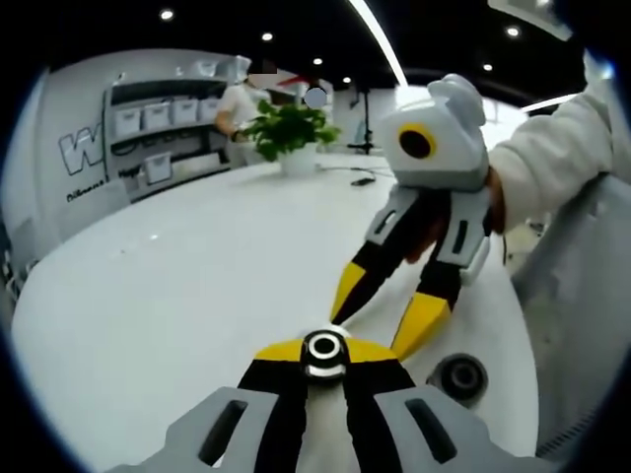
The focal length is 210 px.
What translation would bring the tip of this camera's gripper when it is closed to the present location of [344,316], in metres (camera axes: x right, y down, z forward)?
(0.014, -0.002, 0.033)

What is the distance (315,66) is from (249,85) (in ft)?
11.830

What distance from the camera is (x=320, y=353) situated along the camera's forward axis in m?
0.115

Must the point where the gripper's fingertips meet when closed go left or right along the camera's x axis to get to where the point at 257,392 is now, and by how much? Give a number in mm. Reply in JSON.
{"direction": "left", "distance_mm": 25}

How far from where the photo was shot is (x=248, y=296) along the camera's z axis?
0.621ft

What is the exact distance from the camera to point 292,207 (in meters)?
0.427

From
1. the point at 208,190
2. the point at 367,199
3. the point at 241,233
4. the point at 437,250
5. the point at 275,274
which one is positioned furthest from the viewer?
the point at 208,190

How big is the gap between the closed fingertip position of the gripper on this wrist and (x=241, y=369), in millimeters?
67

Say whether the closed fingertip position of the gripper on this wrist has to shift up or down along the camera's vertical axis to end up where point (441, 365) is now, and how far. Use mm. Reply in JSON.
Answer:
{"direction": "down", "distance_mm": 19}

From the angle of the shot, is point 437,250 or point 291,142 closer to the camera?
point 437,250

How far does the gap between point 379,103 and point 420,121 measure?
5.322m

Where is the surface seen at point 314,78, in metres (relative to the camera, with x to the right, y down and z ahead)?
(-0.154, -3.521, 3.499)

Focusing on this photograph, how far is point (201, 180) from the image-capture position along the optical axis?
907 mm

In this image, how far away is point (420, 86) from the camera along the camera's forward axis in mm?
3486

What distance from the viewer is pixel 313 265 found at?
9.25 inches

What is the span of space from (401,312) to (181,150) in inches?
111.40

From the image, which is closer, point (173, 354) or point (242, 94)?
point (173, 354)

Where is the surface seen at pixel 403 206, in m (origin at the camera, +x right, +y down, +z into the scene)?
(0.066, -0.028, 0.158)

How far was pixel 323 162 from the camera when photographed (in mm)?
1143

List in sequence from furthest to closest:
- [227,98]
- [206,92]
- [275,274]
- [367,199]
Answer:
1. [206,92]
2. [227,98]
3. [367,199]
4. [275,274]

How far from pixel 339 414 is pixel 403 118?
190 mm

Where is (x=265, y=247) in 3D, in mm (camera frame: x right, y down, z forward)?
(-74, 8, 274)

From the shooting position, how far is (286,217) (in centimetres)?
37.4

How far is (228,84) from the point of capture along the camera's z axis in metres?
1.743

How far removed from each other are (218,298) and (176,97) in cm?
278.2

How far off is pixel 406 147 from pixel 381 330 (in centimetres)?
13.8

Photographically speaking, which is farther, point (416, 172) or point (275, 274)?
point (275, 274)
